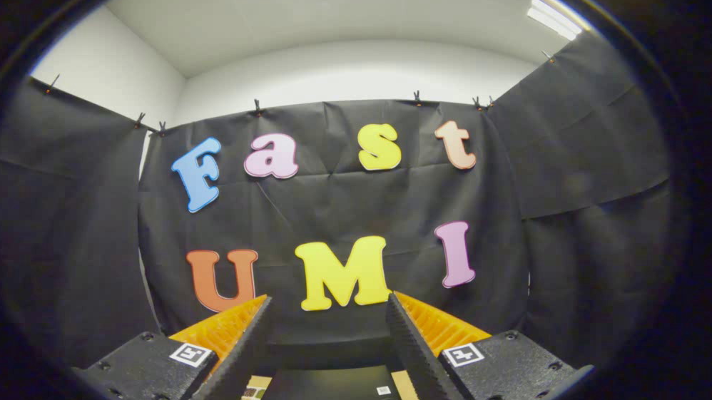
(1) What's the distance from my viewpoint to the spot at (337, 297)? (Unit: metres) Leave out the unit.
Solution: 0.872
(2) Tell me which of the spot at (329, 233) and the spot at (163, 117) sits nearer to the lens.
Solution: spot at (329, 233)
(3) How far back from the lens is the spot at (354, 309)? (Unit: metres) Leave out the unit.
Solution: 0.868
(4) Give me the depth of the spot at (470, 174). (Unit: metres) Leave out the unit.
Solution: 1.164
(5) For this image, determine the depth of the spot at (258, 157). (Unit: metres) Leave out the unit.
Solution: 1.011
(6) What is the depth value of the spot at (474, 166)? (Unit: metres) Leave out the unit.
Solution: 1.188
